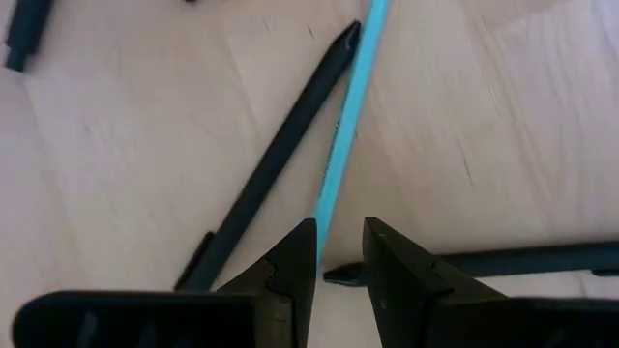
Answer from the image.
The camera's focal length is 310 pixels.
- Which side of the image would the black pen at (x=218, y=245) move toward on its way to the light blue pencil at (x=338, y=144), the left or the right? Format: JSON
- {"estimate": "right"}
- In image coordinates, must the black pen at (x=218, y=245) move up or down to reach the light blue pencil at (x=338, y=144)? Format: JSON
- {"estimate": "up"}
